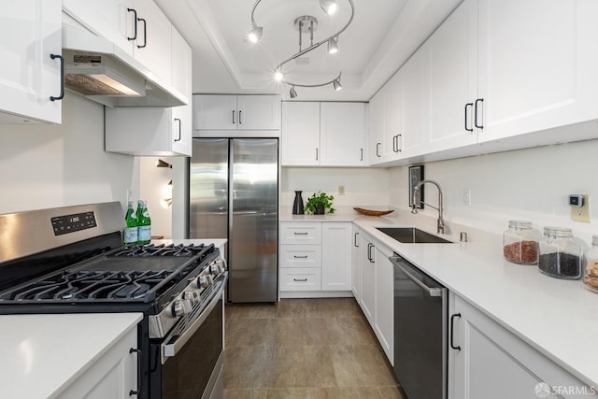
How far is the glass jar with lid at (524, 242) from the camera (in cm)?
145.4
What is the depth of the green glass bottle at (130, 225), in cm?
181.6
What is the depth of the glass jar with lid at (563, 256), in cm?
122.7
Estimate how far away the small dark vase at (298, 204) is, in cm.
358.0
